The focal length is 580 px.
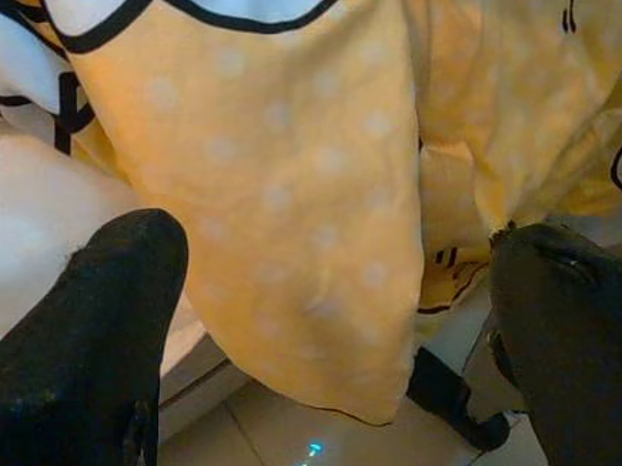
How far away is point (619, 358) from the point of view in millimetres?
71

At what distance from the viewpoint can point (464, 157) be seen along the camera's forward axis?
1.089 feet

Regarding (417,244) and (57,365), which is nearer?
(57,365)

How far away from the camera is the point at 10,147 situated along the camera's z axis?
0.245 metres

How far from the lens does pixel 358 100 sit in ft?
0.806

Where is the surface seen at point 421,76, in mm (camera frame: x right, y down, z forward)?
(59, -83, 309)

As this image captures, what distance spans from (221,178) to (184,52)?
0.049 m

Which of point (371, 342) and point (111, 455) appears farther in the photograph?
point (371, 342)

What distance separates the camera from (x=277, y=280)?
24.8cm

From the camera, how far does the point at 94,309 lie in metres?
0.070

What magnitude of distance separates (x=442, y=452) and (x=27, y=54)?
758 mm

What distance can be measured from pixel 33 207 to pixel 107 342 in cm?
20.7

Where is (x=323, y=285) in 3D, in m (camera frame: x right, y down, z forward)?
(0.005, 0.023, 0.253)

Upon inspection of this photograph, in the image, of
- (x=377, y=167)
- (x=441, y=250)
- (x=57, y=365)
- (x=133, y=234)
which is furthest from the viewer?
(x=441, y=250)

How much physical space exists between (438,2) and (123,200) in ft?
0.627

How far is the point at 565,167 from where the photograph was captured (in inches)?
20.24

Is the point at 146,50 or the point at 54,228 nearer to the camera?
the point at 146,50

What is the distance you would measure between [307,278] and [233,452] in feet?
1.968

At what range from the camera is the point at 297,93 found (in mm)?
230

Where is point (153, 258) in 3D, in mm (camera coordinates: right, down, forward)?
(-24, 4, 87)

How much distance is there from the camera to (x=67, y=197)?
252mm

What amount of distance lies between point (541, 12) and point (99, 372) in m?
0.353

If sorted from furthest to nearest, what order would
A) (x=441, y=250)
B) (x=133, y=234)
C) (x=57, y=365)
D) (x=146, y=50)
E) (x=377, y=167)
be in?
1. (x=441, y=250)
2. (x=377, y=167)
3. (x=146, y=50)
4. (x=133, y=234)
5. (x=57, y=365)
